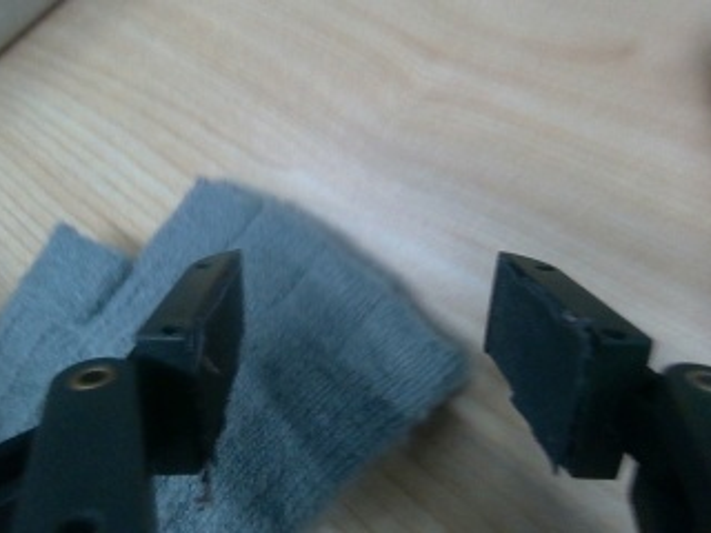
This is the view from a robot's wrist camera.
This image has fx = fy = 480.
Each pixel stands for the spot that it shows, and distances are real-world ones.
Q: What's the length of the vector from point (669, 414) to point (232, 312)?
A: 2.7 inches
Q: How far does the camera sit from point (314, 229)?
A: 5.1 inches
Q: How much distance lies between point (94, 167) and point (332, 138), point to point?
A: 3.5 inches
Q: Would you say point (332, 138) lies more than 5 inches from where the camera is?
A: yes
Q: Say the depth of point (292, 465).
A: 3.7 inches
